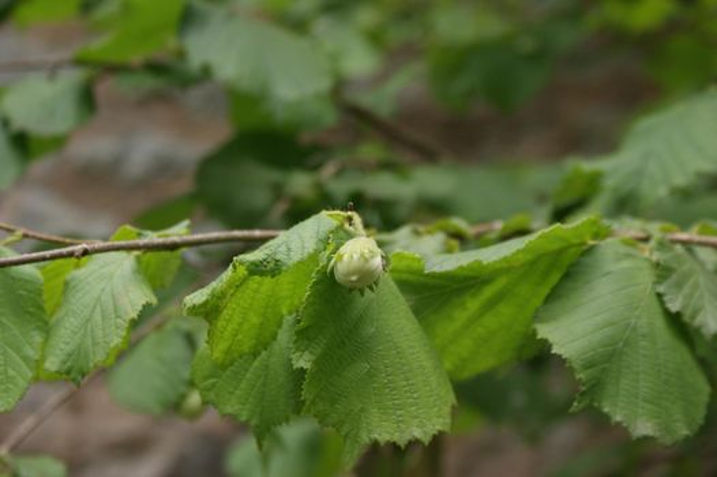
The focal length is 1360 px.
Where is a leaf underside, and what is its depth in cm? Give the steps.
Location: (624, 344)
Edge pixels: (575, 263), (680, 438)
Size in the image = sqrt((680 - 575)^2 + (438 - 263)^2) = 204 px
True size ≈ 6.4 cm
Distance from the camera = focal length * true size / size in the image = 1360 * 6.4 / 204 = 42.7 cm
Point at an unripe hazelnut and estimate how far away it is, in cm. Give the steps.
Location: (359, 263)
Edge pixels: (337, 281), (378, 245)
Size in the image = sqrt((378 - 337)^2 + (281 - 245)^2) = 55 px
True size ≈ 1.5 cm
Distance from the camera = focal length * true size / size in the image = 1360 * 1.5 / 55 = 37.1 cm
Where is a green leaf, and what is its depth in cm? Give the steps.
Location: (490, 295)
Edge pixels: (424, 327), (604, 229)
Size in the image = sqrt((604 - 424)^2 + (327 - 229)^2) = 205 px
True size ≈ 6.8 cm
Distance from the camera = focal length * true size / size in the image = 1360 * 6.8 / 205 = 45.1 cm
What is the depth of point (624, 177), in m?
0.581
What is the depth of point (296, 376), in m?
0.415
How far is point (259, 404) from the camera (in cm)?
41.9
